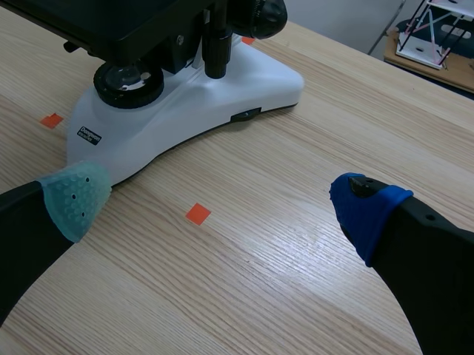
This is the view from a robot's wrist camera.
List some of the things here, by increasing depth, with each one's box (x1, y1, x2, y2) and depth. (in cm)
- white microscope: [0, 0, 304, 184], 28.5 cm
- white metal stand: [67, 41, 304, 184], 30.4 cm
- orange tape square: [186, 203, 211, 226], 30.4 cm
- orange tape square: [40, 113, 64, 129], 34.4 cm
- white metal stand: [396, 0, 474, 70], 99.1 cm

